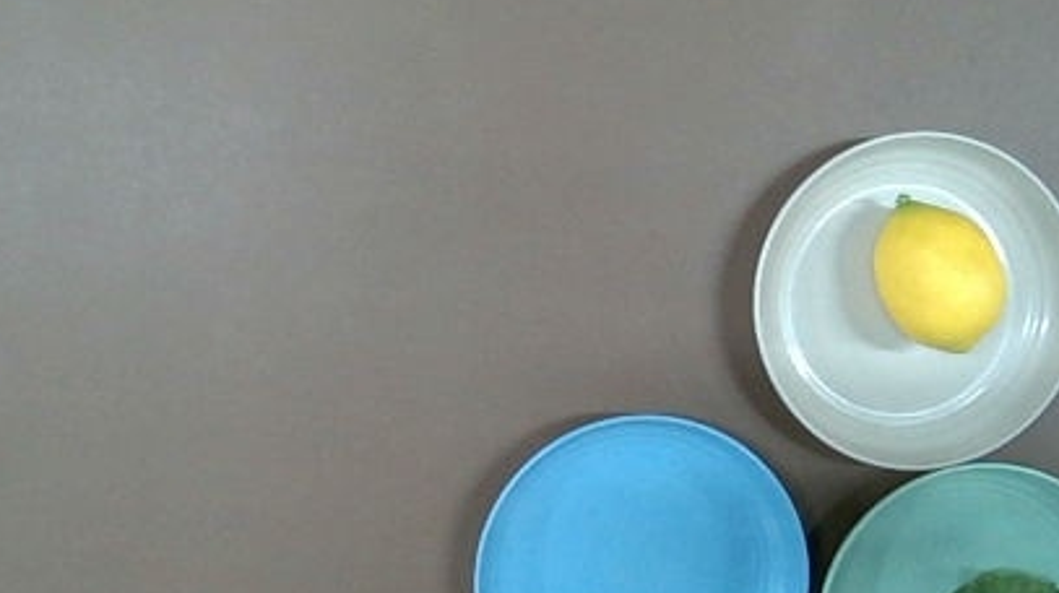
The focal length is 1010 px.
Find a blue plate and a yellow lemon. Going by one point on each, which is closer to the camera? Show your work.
Blue plate: pixel (646, 537), depth ≈ 60.9 cm
Yellow lemon: pixel (940, 279), depth ≈ 55.2 cm
Comparison: 55.2 < 60.9
Closer to the camera: yellow lemon
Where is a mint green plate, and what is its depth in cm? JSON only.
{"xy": [958, 524], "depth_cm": 61.0}
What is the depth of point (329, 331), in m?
0.60
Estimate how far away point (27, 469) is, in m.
0.61
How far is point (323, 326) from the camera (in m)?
0.60
